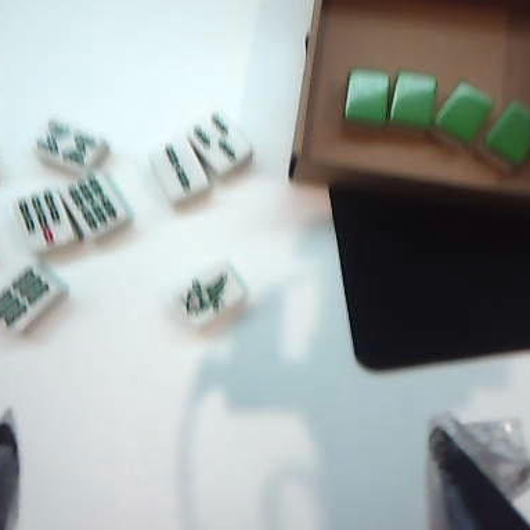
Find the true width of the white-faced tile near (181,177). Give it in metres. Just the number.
0.034
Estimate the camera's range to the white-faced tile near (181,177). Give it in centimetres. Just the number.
46.4
